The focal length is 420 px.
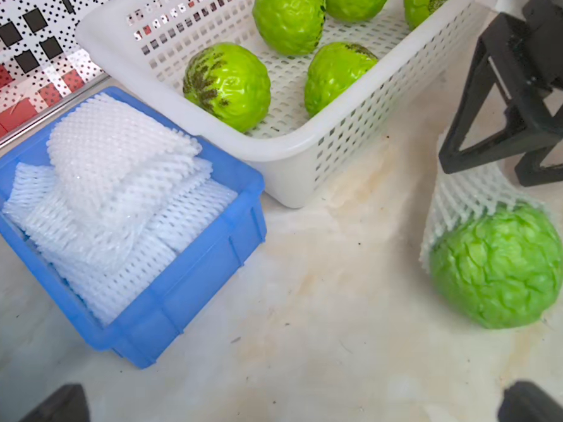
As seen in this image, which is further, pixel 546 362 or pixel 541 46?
pixel 546 362

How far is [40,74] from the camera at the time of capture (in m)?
0.50

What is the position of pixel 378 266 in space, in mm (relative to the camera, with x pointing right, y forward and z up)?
(66, 292, -34)

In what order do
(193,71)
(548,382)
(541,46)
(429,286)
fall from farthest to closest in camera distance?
1. (193,71)
2. (429,286)
3. (548,382)
4. (541,46)

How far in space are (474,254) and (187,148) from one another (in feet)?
0.54

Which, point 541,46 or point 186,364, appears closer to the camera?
point 541,46

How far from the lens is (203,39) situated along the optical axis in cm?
42.6

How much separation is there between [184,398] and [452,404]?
152 millimetres

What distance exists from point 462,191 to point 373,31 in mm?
268

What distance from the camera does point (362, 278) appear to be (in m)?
0.29

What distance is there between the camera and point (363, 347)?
0.865ft

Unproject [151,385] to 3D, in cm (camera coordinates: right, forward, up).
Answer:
(-7.9, 27.5, -9.9)

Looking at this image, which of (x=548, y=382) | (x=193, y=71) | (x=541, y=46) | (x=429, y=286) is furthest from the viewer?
(x=193, y=71)

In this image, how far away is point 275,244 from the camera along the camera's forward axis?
317 mm

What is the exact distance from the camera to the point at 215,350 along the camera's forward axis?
0.919 ft

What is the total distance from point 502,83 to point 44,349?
322mm

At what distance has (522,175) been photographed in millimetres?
279

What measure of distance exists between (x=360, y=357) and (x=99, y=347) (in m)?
0.14

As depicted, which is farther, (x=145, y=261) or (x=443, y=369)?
(x=145, y=261)

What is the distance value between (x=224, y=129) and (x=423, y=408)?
17.9cm

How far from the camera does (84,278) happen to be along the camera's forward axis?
0.27 metres

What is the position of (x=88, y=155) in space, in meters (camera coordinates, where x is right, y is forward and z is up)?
(-0.111, 0.247, 0.031)

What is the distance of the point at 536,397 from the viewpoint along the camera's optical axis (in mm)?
90
